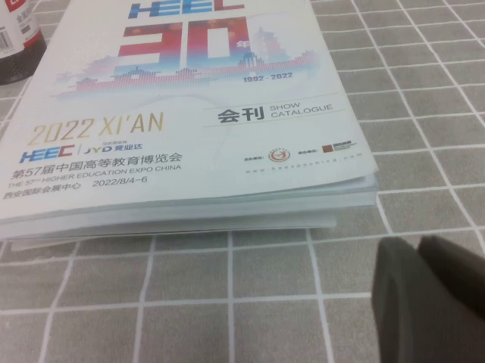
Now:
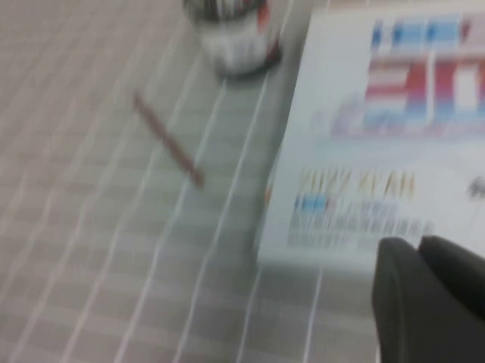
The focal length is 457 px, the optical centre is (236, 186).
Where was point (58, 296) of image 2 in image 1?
out of view
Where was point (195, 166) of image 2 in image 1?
out of view
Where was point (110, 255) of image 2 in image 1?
out of view
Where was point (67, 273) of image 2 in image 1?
out of view
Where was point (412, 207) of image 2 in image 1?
[159, 142]
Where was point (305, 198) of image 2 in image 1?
[35, 151]
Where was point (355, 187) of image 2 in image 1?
[97, 132]
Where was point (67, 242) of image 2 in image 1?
out of view
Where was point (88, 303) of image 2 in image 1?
out of view
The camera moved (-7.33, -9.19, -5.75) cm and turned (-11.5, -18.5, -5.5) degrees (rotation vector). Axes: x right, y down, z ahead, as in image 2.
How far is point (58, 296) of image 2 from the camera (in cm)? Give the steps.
In image 1: out of view, so can't triangulate
Estimated depth ≈ 41.1 cm
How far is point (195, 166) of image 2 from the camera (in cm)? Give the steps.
In image 1: out of view, so can't triangulate
Estimated depth ≈ 46.2 cm
